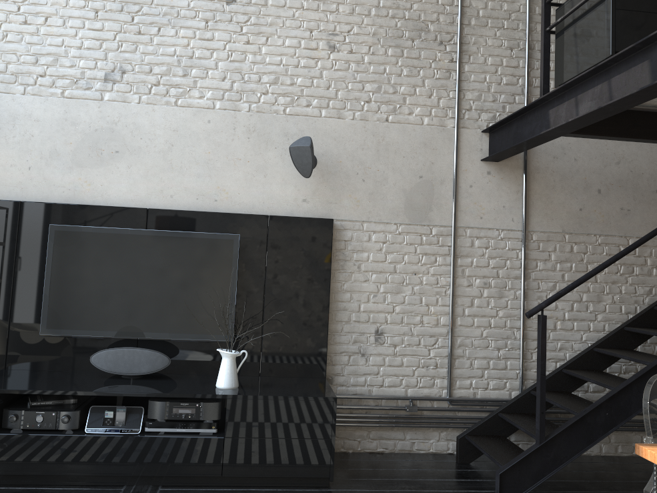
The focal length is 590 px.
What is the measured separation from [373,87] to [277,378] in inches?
91.3

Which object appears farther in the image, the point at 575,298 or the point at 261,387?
the point at 575,298

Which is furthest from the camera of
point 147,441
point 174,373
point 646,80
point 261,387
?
point 174,373

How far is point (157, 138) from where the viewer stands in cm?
435

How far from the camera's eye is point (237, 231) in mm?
4323

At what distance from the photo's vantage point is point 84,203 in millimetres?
4282

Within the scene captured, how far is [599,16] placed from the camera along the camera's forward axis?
3217 millimetres

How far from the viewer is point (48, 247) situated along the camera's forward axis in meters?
4.10

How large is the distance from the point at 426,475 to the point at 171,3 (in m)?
3.88

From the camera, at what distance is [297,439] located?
3740 millimetres

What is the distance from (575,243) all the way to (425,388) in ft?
5.49

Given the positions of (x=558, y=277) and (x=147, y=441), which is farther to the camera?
(x=558, y=277)

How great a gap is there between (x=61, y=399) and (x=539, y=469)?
300 centimetres

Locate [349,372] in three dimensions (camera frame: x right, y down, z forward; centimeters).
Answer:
(15, 94, 449)

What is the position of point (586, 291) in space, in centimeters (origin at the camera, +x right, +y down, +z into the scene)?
(205, 36, 474)

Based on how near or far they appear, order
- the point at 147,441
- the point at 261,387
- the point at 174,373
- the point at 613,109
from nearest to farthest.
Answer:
the point at 613,109
the point at 147,441
the point at 261,387
the point at 174,373

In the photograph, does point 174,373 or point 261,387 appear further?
point 174,373

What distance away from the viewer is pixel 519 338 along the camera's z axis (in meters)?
4.66

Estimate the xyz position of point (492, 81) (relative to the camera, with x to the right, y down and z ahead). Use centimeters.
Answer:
(132, -133, 469)

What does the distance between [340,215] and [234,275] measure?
921 mm

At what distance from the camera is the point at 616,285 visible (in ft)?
15.7

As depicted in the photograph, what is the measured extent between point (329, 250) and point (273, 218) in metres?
0.48

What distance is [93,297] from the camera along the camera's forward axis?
4.13 metres
